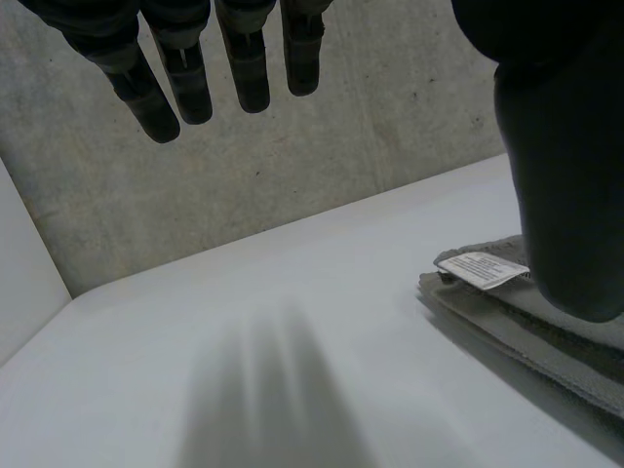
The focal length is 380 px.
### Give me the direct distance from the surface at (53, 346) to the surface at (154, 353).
6.7 inches

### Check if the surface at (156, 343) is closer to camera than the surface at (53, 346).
yes

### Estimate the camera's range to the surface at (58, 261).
24.0 inches

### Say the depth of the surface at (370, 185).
27.3 inches

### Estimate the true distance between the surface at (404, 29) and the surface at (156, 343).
24.1 inches

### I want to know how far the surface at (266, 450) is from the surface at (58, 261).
22.2 inches

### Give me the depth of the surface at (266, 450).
8.0 inches

